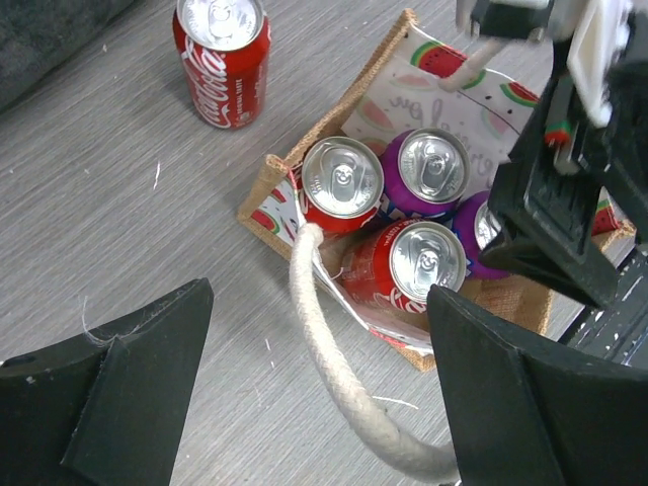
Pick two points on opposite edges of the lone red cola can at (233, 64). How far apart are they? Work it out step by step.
True size ≈ 5.7 cm
Opposite edges: (183, 64), (267, 64)
Apparent size = 267 - 183 = 84 px
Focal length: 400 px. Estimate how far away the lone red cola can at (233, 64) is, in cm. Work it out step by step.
Depth = focal length * true size / apparent size = 400 * 5.7 / 84 = 27.1 cm
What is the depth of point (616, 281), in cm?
19.1
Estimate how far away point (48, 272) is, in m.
0.314
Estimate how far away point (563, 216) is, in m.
0.155
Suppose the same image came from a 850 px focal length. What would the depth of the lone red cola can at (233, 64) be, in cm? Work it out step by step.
Depth = focal length * true size / apparent size = 850 * 5.7 / 84 = 57.7 cm
